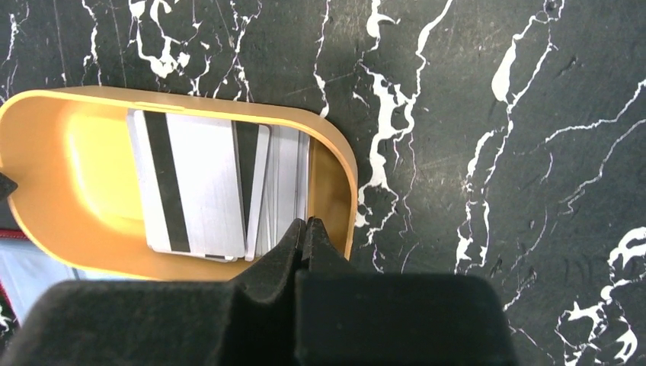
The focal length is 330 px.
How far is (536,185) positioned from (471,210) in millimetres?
36

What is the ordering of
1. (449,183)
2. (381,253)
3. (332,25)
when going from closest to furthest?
(332,25) → (449,183) → (381,253)

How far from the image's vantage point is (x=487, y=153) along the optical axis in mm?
179

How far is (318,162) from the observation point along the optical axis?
189 millimetres

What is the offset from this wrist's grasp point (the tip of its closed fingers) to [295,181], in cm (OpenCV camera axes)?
(-0.8, -2.1, 3.5)

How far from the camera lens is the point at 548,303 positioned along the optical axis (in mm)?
207

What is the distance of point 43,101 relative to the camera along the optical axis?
174 mm

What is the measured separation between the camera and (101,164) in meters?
0.207

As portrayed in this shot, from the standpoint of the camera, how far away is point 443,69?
16.6cm

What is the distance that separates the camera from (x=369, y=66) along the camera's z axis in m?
0.171

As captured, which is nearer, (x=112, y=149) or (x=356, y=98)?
(x=356, y=98)

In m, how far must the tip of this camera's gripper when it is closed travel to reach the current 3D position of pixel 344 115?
0.068

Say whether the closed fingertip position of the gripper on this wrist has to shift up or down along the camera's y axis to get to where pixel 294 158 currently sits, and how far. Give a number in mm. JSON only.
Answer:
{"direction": "up", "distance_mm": 33}

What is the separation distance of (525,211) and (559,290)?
0.061 metres

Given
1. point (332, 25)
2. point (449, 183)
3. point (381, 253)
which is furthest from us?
point (381, 253)

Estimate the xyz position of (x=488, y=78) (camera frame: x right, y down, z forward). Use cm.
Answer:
(8.3, -5.4, 16.5)

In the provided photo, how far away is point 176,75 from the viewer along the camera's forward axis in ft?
0.611

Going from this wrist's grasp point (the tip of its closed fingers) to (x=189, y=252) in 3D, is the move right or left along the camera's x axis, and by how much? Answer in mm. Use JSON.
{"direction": "left", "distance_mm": 73}

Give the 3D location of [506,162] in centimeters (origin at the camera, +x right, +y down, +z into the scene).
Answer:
(10.0, -1.3, 17.9)

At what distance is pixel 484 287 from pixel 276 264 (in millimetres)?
64

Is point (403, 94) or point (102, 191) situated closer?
point (403, 94)

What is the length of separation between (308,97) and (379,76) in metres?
0.040

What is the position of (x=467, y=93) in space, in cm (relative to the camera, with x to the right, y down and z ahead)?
(7.4, -4.8, 16.9)

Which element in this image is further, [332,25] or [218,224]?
[218,224]

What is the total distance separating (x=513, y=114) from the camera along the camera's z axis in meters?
0.170

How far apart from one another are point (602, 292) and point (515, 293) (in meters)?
0.050

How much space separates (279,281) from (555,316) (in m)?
0.217
